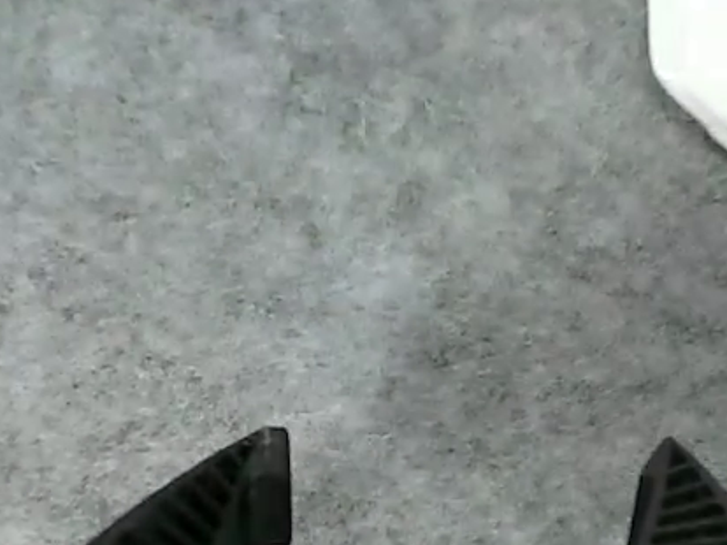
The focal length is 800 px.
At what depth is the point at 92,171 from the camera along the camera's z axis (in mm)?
148

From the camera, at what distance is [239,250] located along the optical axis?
0.152m

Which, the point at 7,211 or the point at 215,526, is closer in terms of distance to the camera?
the point at 215,526

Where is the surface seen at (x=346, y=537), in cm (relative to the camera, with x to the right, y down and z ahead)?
(-0.3, 5.6, 16.6)

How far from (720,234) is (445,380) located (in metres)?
0.057

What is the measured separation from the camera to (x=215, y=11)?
0.142m

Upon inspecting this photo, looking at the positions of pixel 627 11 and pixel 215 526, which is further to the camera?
pixel 627 11

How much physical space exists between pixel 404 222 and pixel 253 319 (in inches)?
1.37

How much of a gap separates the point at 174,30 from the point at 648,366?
0.109 m

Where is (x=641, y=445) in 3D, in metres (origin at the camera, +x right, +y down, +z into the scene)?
(0.056, 0.035, 0.162)

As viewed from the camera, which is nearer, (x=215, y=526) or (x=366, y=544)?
(x=215, y=526)

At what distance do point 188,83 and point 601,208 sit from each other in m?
0.079

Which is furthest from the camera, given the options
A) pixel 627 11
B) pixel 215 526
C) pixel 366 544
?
pixel 366 544

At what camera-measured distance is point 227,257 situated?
152mm

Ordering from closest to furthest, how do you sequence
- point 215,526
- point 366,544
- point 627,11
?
1. point 215,526
2. point 627,11
3. point 366,544

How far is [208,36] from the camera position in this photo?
143 millimetres

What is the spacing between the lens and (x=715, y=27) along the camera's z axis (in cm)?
14.5

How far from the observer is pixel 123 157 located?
148 millimetres

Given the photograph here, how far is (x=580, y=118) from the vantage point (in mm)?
148

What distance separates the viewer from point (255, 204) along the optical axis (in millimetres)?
150

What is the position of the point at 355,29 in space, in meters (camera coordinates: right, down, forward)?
(-0.001, -0.043, 0.144)

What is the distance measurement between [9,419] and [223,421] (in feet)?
0.144

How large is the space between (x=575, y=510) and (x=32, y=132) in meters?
0.130
